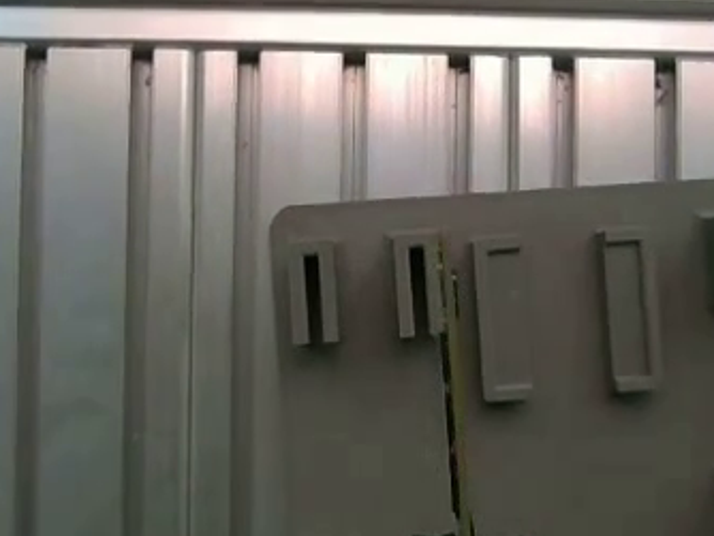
Next, the distance between the point at (x=695, y=300) and the grey slotted tray at (x=588, y=477).
[A] 254 millimetres
[B] 77 millimetres
[C] 462 millimetres
[D] 139 millimetres
-> B
Tell me the distance from the viewpoint to the point at (x=11, y=338).
[A] 475 millimetres
[B] 323 millimetres
-> B
At what distance from the camera does the grey slotted tray at (x=588, y=477) appear?
[A] 938 millimetres
[B] 176 millimetres
[C] 307 millimetres
[D] 537 millimetres
-> C
At what distance from the camera does the point at (x=653, y=502) appear?
[A] 438 millimetres
[B] 214 millimetres
[C] 150 millimetres
[D] 306 millimetres
-> D
How far does the point at (x=157, y=490) lie from the point of view of this shot?
[A] 79 millimetres
[B] 320 millimetres
[C] 159 millimetres
-> B
I'd like the distance from the camera to the point at (x=695, y=300).
[A] 307 millimetres
[B] 633 millimetres
[C] 148 millimetres
-> A
How much distance separates the camera from the point at (x=571, y=88)?
[A] 635 millimetres
[B] 321 millimetres
[C] 82 millimetres
[D] 163 millimetres
-> B
